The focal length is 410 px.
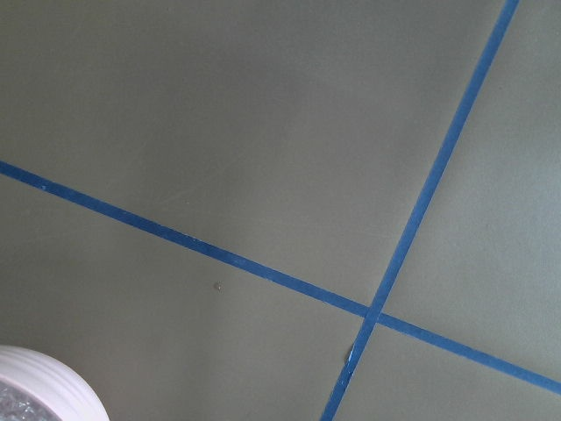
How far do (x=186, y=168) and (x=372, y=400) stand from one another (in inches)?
9.83

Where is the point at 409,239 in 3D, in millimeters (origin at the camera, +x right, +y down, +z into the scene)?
(106, 25, 334)

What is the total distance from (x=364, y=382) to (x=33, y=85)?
1.184 feet

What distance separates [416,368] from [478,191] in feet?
0.515

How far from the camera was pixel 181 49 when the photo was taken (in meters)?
0.317

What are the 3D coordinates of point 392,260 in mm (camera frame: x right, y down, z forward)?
(91, 42, 335)

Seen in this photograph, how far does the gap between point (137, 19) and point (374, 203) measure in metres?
0.237

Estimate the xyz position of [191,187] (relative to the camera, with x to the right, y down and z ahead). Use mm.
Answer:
(-73, -18, 327)

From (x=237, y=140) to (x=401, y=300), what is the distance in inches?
7.43

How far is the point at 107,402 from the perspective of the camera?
34.1 cm

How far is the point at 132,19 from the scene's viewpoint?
0.314m

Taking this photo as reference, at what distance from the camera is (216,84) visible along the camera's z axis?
320 millimetres

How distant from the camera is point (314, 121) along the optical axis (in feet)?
1.061

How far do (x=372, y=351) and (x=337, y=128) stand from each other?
188mm

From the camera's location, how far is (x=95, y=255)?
33.0 cm

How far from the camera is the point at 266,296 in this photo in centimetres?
33.6

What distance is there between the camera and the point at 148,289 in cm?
33.3

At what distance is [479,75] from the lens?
322 mm
